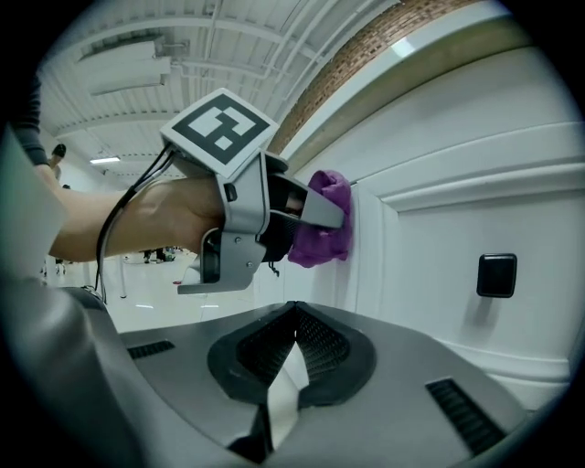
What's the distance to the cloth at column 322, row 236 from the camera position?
~15.7 cm
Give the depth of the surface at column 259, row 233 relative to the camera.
~11.6 cm
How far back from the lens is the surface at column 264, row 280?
~53.6 cm
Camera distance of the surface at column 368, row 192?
~15.3 cm
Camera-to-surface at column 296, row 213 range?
~13.8 cm
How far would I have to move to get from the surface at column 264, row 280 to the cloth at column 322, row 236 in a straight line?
~44.8 cm
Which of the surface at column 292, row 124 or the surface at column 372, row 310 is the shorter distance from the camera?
the surface at column 372, row 310
